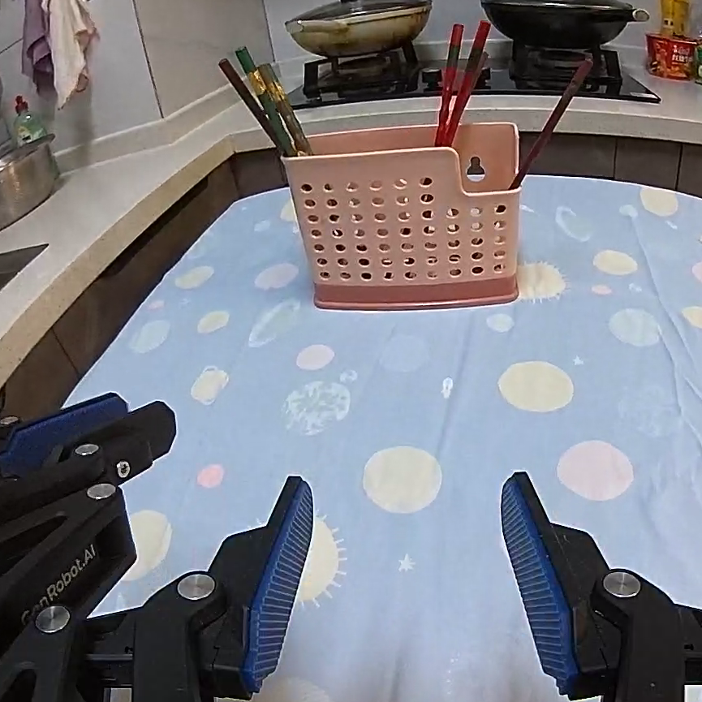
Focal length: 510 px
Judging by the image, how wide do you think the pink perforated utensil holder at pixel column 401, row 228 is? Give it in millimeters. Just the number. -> 180
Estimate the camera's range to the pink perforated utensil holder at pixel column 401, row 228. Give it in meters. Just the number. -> 0.392
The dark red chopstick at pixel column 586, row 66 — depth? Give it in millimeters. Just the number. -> 310
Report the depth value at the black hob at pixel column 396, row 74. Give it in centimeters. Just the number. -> 93.8
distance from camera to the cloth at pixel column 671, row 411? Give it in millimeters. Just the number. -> 326
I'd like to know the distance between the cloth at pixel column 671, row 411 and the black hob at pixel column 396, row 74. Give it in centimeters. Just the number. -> 91.6
